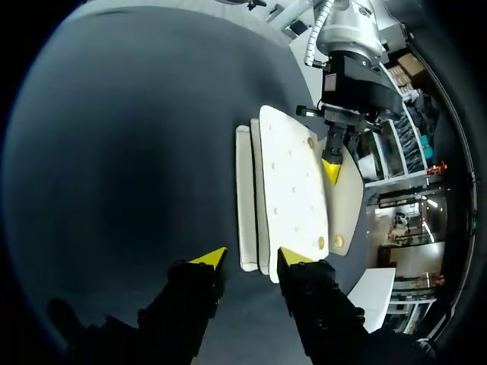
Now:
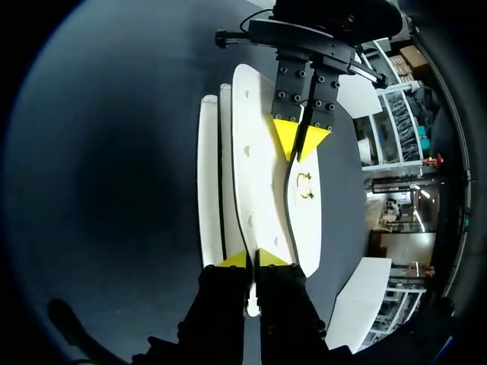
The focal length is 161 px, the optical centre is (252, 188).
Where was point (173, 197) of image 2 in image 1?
[194, 200]
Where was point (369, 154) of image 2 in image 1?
[374, 170]
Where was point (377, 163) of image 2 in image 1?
[382, 178]
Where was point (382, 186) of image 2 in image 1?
[389, 200]
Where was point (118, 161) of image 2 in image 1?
[152, 171]
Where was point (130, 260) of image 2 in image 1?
[155, 247]
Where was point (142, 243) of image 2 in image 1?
[167, 234]
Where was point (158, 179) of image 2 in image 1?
[183, 186]
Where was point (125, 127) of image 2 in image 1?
[157, 146]
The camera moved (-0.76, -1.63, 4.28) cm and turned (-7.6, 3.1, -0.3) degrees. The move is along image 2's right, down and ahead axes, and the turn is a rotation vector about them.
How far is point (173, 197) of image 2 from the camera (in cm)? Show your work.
Same point in image 1: (194, 200)
Lens distortion: too large to triangulate
Depth by eye ≈ 12.2 cm
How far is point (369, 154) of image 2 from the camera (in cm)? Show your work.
Same point in image 1: (374, 170)
Lens distortion: too large to triangulate
Depth by eye ≈ 188.1 cm
